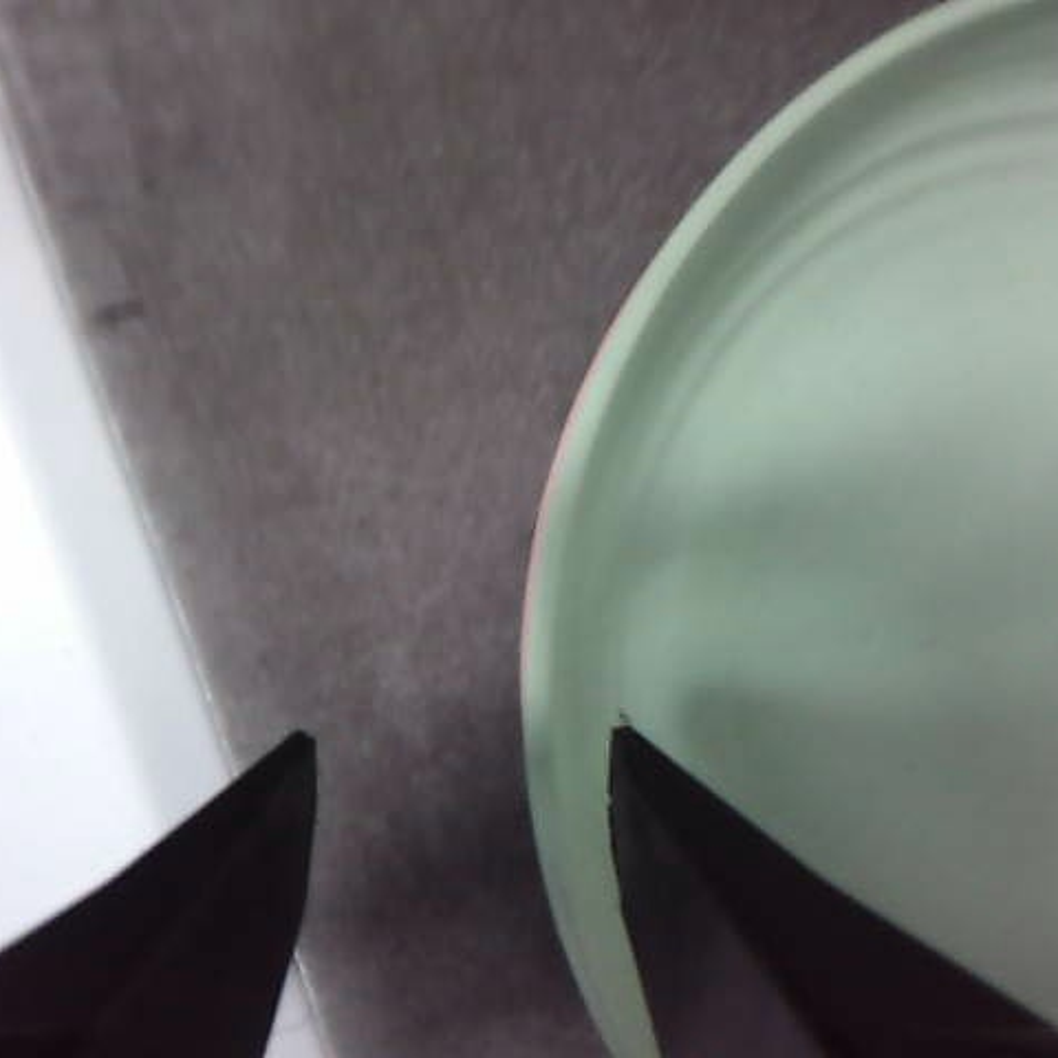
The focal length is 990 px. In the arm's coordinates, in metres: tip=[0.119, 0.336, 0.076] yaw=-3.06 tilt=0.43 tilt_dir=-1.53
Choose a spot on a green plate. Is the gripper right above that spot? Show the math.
Green plate: pixel (843, 549)
Going straight down, the gripper lands at: (456, 708)
Error right in the picture ~ 0.068 m
Error up in the picture ~ 0.030 m
Picture right, in the arm's axes = (cos(yaw), sin(yaw)) = (cos(-3.06), sin(-3.06)) = (-0.997, -0.082)
Picture up, in the arm's axes = (-sin(yaw), cos(yaw)) = (0.082, -0.997)
Move = error right * picture right + error up * picture up = 0.068 * (-0.997, -0.082) + 0.030 * (0.082, -0.997) = (-0.065, -0.035) m
New position = tip + move = (0.119, 0.336) + (-0.065, -0.035) = (0.054, 0.301) m
Length of the move = sqrt((-0.065)**2 + (-0.035)**2) = 0.074 m
Lined up (within 0.02 m)? 0.074 >= 0.02, so no
